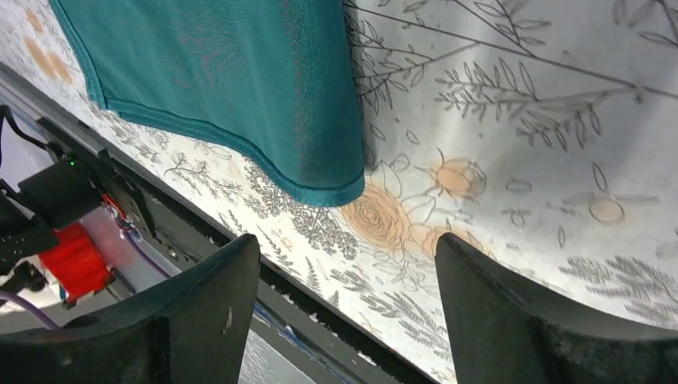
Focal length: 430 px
Query: quick check: the point at (x=421, y=114) or the point at (x=249, y=381) closer to cam?
Options: the point at (x=249, y=381) | the point at (x=421, y=114)
Result: the point at (x=421, y=114)
Query: How far is the point at (x=325, y=361) from where the picture was taken?
Options: 35 cm | 21 cm
Result: 35 cm
Query: Ranking the point at (x=198, y=208) and the point at (x=223, y=177) by distance from the camera, which comes out farther?
Options: the point at (x=223, y=177) | the point at (x=198, y=208)
Result: the point at (x=198, y=208)
Query: Give the 3D distance separating the point at (x=262, y=27) and the point at (x=511, y=160).
Options: 40 cm | 10 cm | 20 cm
Result: 10 cm
